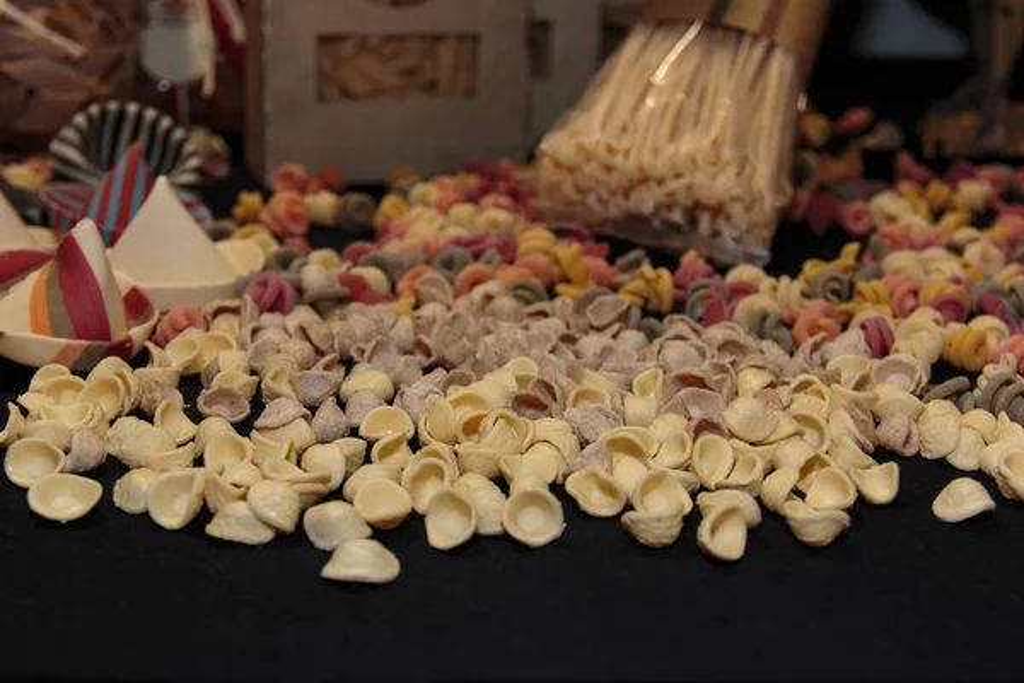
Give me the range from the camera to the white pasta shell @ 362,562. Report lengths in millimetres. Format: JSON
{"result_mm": 559}
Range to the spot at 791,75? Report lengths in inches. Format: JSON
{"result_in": 31.9}
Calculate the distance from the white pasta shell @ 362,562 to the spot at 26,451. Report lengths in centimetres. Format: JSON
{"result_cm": 12.0}
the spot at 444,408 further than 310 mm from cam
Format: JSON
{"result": true}
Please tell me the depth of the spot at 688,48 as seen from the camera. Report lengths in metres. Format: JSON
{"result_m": 0.816}
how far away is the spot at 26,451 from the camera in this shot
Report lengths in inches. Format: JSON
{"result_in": 23.8}
